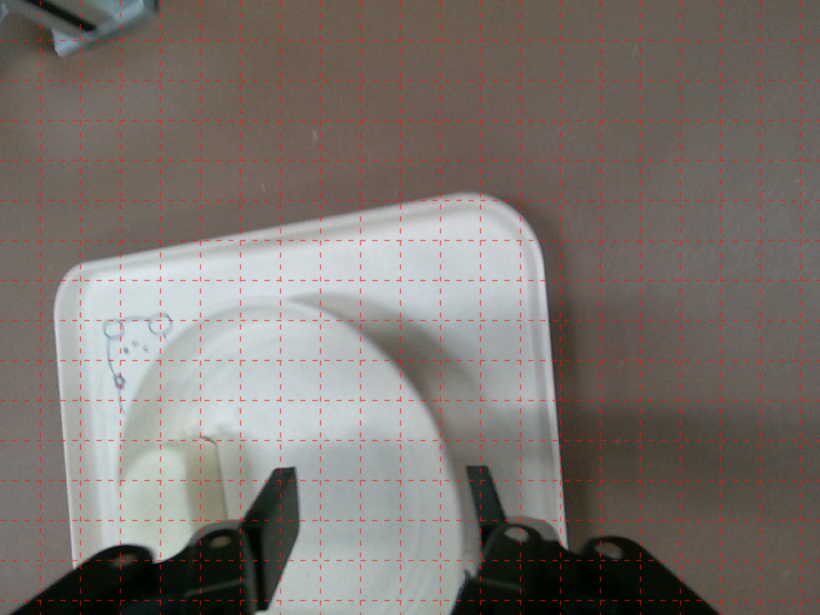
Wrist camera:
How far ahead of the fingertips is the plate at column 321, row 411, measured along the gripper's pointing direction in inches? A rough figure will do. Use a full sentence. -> Depth-wise, along the approach, the plate at column 321, row 411 lies in front of the fingers by 4 inches.
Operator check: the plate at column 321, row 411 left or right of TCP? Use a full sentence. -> Measured against the claw, the plate at column 321, row 411 lies left.
